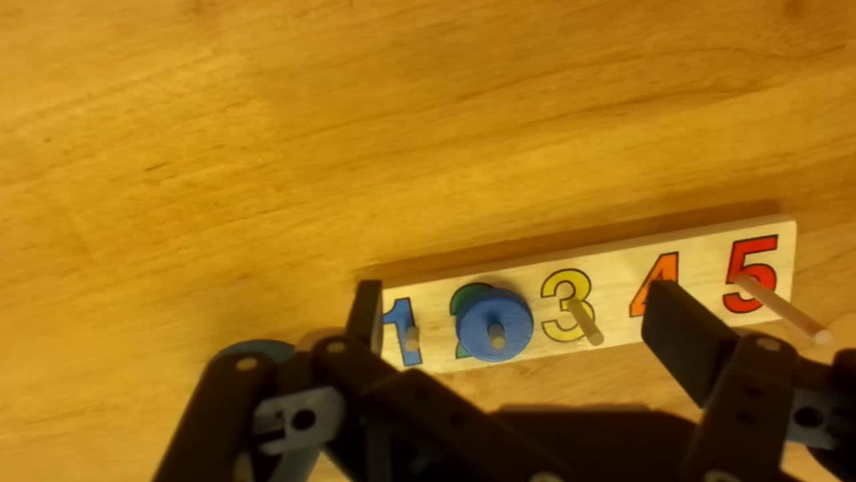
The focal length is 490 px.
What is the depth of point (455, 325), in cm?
24.7
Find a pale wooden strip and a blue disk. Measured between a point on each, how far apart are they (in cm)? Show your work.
Pale wooden strip: pixel (612, 267), depth ≈ 23.9 cm
Blue disk: pixel (477, 327), depth ≈ 23.9 cm
Difference in the image plane ≈ 7.2 cm
Depth difference = 23.9 - 23.9 = 0.0 cm
Total distance = √(difference in the image plane² + depth difference²) = √(7.2² + 0.0²) = 7.2 cm
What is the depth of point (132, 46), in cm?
20.9
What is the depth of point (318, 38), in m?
0.210
